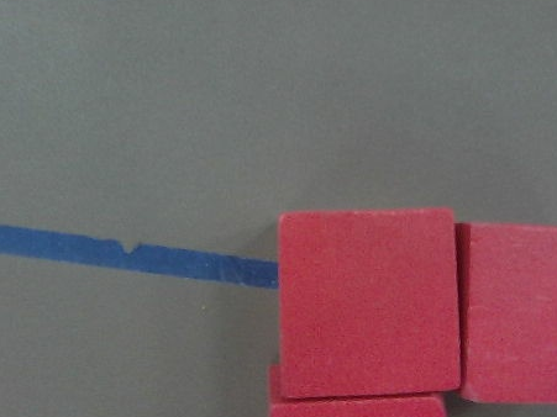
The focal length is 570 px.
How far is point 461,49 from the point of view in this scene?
0.217 meters

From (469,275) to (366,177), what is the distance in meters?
0.063

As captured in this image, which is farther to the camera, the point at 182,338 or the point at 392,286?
the point at 182,338

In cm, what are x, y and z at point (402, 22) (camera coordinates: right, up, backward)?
(4.8, 7.2, -21.7)

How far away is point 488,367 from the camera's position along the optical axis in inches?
6.40

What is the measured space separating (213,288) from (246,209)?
0.031m

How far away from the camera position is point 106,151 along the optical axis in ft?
0.697

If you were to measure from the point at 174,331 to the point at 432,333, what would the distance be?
9.4 cm

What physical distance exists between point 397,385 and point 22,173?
0.148 metres

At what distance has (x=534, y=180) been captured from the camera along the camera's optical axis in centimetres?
21.5

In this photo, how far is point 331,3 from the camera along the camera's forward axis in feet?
0.713

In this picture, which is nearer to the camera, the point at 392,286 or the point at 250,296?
the point at 392,286

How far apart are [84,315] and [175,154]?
0.065 m

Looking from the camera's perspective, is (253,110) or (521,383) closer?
(521,383)

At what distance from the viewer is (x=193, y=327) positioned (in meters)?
0.211

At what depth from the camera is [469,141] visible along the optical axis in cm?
21.6

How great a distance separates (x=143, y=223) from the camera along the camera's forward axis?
21.2cm

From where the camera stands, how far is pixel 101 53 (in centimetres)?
21.4

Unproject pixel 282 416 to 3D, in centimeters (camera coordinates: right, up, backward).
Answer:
(0.1, -5.8, -16.2)

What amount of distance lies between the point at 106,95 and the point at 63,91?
15mm

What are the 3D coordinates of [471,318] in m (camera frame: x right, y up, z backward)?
(0.055, -0.032, -0.163)
